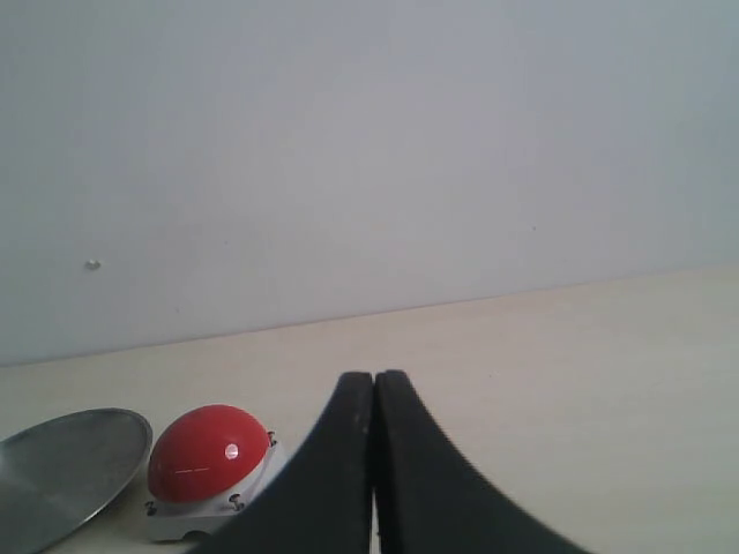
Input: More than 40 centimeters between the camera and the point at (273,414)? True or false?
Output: true
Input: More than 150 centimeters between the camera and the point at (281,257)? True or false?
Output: false
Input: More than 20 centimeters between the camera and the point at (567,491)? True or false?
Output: true
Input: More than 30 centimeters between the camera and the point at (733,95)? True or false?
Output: true
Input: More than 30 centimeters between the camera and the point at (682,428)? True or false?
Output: true
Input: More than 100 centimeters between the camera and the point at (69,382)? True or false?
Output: false
